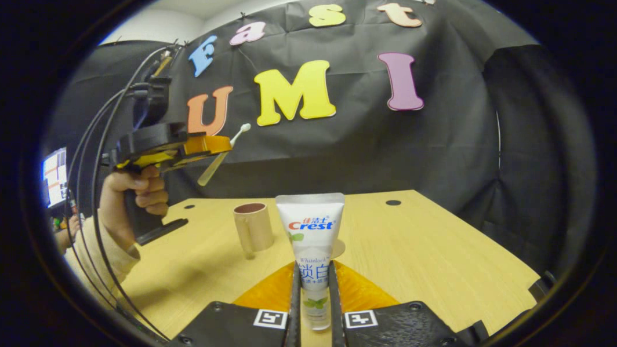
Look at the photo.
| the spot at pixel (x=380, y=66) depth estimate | 23.6 inches. |
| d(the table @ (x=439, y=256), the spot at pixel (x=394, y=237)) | 4.4 inches. |
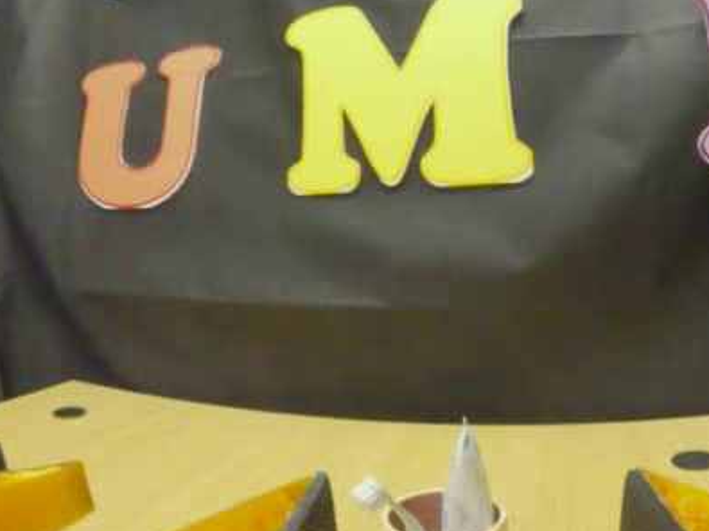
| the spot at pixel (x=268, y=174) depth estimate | 31.9 inches. |
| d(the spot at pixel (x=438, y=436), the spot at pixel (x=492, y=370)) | 4.8 inches. |
